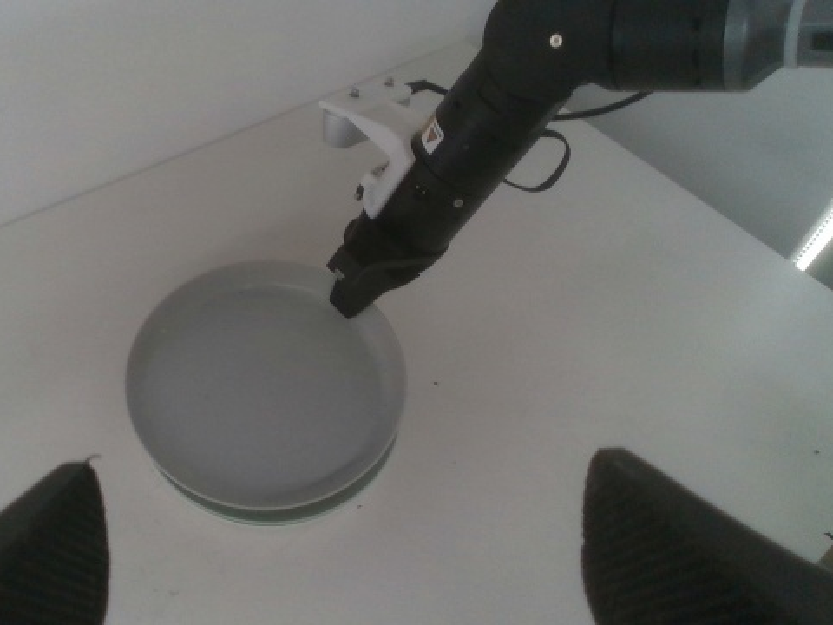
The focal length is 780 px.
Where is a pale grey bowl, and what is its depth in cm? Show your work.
Location: (257, 382)
Edges: (125, 390), (405, 390)
Span in the image = 405 - 125 = 280 px
Physical span ~ 19.7 cm
Depth = focal length * physical span / span in the image = 780 * 19.7 / 280 = 54.9 cm
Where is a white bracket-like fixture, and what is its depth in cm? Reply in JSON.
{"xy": [368, 120], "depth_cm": 46.6}
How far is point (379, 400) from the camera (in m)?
0.57
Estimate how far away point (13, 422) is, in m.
0.57
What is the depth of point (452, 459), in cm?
56.7
